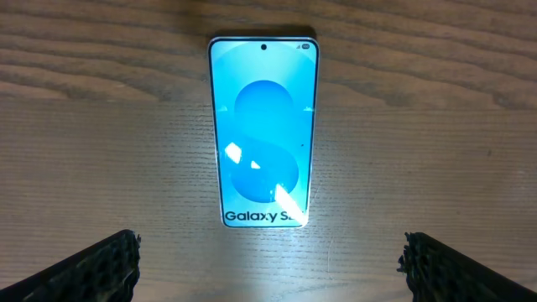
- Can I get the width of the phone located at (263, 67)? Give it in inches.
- Approx. 2.7 inches.
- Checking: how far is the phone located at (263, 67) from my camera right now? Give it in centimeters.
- Approx. 17.1 centimeters.
